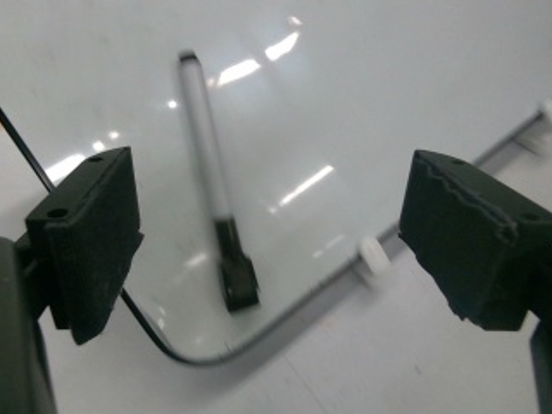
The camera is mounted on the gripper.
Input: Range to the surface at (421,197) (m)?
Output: ~0.103 meters
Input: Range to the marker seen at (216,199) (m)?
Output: ~0.176 meters
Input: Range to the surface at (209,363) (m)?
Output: ~0.178 meters
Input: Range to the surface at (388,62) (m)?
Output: ~0.217 meters
